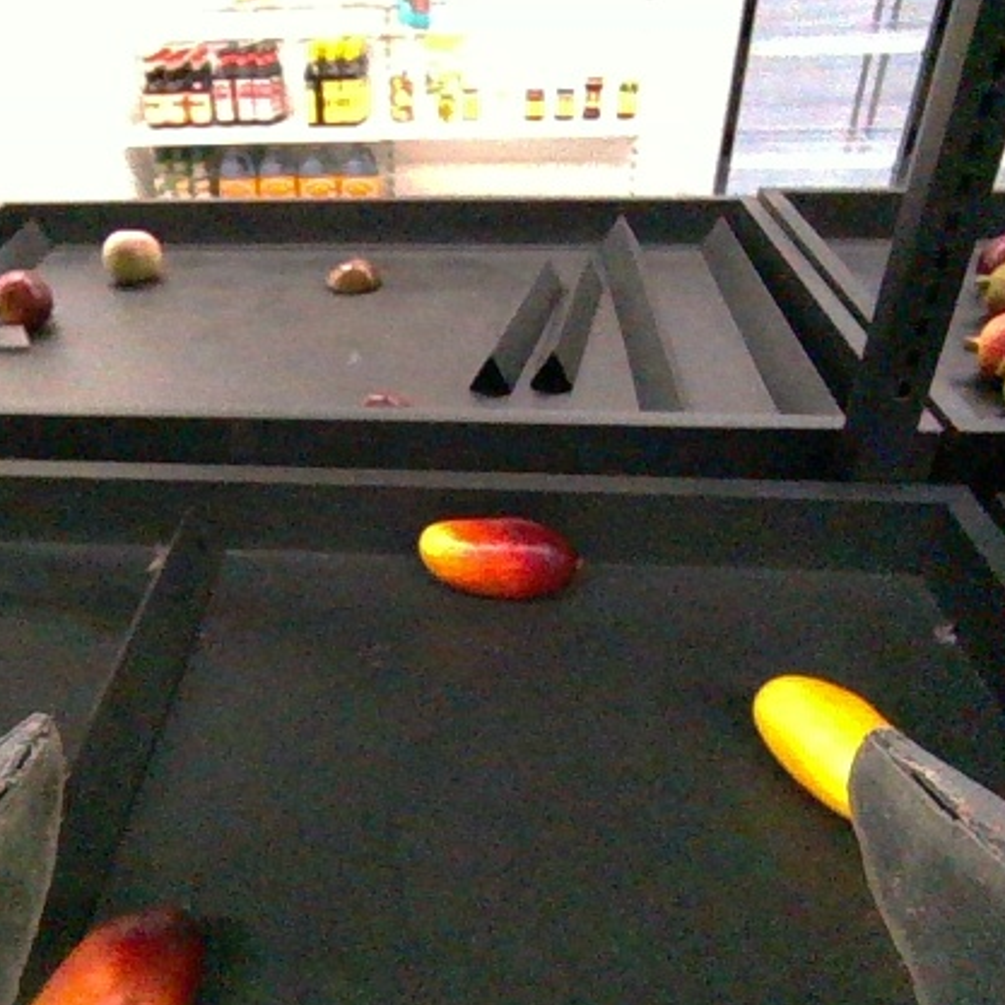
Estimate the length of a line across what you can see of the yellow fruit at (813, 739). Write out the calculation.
Real size ≈ 6.6 cm
Edges: (790, 775), (846, 690)
Size in the image = √((846 - 790)² + (775 - 690)²) = 102 px
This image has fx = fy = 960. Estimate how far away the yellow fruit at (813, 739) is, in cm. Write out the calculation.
Depth = focal length × real size / size in the image = 960 × 6.6 / 102 = 62.1 cm
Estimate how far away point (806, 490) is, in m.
0.781
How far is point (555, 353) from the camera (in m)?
1.119
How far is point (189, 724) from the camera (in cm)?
66.9
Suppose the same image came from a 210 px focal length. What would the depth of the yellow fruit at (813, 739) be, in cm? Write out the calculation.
Depth = focal length × real size / size in the image = 210 × 6.6 / 102 = 13.6 cm
